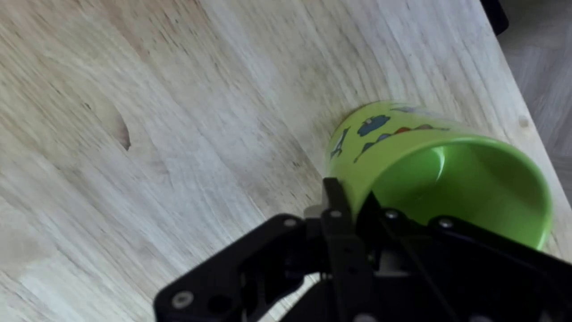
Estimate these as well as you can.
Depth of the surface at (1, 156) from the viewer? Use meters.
0.233 m.
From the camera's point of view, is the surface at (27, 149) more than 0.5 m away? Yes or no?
No.
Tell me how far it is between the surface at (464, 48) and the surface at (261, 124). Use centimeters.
13.7 cm.
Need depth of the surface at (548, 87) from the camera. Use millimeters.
902 mm.
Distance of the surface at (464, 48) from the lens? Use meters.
0.205 m.
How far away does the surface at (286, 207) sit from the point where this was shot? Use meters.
0.244 m.
